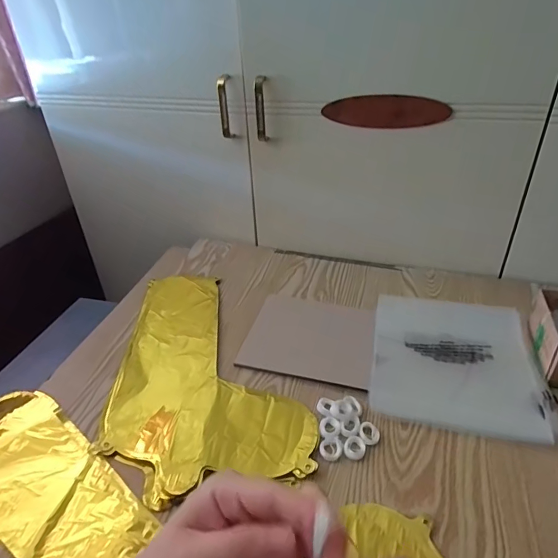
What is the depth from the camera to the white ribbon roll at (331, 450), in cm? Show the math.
Opposite edges: (331, 437), (331, 462)
Actual size across the line of sight: about 2.7 cm
Size in the image = 462 - 437 = 25 px
Focal length: about 420 px
Distance from the camera = focal length * actual size / size in the image = 420 * 2.7 / 25 = 45.4 cm
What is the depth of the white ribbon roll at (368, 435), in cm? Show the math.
Opposite edges: (369, 421), (369, 446)
Actual size across the line of sight: about 2.8 cm
Size in the image = 446 - 421 = 25 px
Distance from the camera = focal length * actual size / size in the image = 420 * 2.8 / 25 = 47.0 cm
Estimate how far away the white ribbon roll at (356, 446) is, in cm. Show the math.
Opposite edges: (354, 435), (354, 461)
Actual size across the line of sight: about 2.9 cm
Size in the image = 461 - 435 = 26 px
Distance from the camera = focal length * actual size / size in the image = 420 * 2.9 / 26 = 46.8 cm
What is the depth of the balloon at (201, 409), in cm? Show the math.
Opposite edges: (163, 278), (163, 510)
Actual size across the line of sight: about 32.6 cm
Size in the image = 510 - 278 = 232 px
Distance from the camera = focal length * actual size / size in the image = 420 * 32.6 / 232 = 59.0 cm
